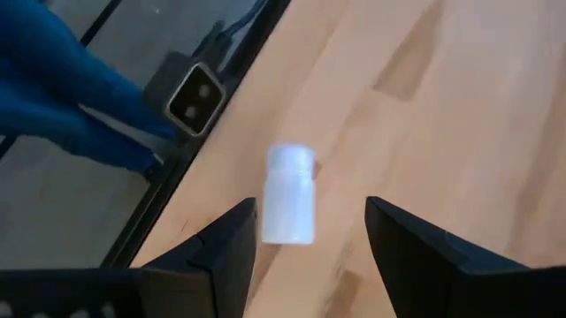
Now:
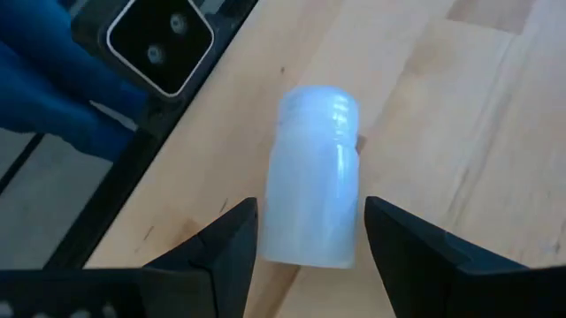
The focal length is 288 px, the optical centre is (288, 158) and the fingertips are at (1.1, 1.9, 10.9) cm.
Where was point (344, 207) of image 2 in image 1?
[307, 210]
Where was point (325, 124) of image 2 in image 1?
[294, 167]
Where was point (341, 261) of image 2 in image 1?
[306, 240]
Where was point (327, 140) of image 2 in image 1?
[296, 176]
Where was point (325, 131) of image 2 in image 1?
[295, 171]
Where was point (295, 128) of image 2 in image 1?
[278, 169]
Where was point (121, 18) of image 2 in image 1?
[175, 96]
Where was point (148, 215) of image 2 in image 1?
[182, 214]
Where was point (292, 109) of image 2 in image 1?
[276, 157]
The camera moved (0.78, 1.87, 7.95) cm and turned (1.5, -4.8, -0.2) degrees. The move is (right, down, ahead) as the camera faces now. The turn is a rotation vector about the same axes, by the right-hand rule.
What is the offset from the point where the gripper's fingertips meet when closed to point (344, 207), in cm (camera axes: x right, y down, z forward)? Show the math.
In image 1: (307, 210)
Lens distortion: small
With the camera's turn undone = (307, 210) rotated by (-1.5, 4.8, 0.2) degrees = (331, 218)
Shift in x = 331 - 344 = -13 px
Pixels from centre = 331 - 288 = 43 px
Depth = (focal length * move right - pixels from centre * move ahead) / shift = (288 * 0.78 - 43 * 7.95) / (-13) = (224.64 - 341.85) / (-13) = -117.21 / (-13) = 9.0 cm
Right of the camera = (x - centre x) * depth / focal length = (344 - 288) * 9.0 / 288 = 1.8 cm
Down from the camera = (y - centre y) * depth / focal length = (207 - 158) * 9.0 / 288 = 1.5 cm
From the fingertips = (right, down, depth) - fingertips = (1.8, 1.5, 9.0) - (1.1, 1.9, 10.9) = (0.7, -0.4, -1.9) cm
Is that point where the fingertips would close? yes
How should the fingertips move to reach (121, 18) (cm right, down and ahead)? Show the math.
In image 1: (175, 96)
Lens distortion: small
With the camera's turn undone = (175, 96) rotated by (-1.5, 4.8, 0.2) degrees = (203, 105)
Shift in y = 105 - 18 = 87 px
Pixels from centre = 105 - 158 = -53 px
Depth = (focal length * move down - pixels from centre * move ahead) / shift = (288 * 1.87 - (-53) * 7.95) / 87 = (538.56 - (-421.35)) / 87 = 959.91 / 87 = 11.0 cm
Right of the camera = (x - centre x) * depth / focal length = (121 - 288) * 11.0 / 288 = -6.4 cm
Down from the camera = (y - centre y) * depth / focal length = (18 - 158) * 11.0 / 288 = -5.3 cm
From the fingertips = (right, down, depth) - fingertips = (-6.4, -5.3, 11.0) - (1.1, 1.9, 10.9) = (-7.5, -7.2, 0.1) cm
Is that point where the fingertips would close? no
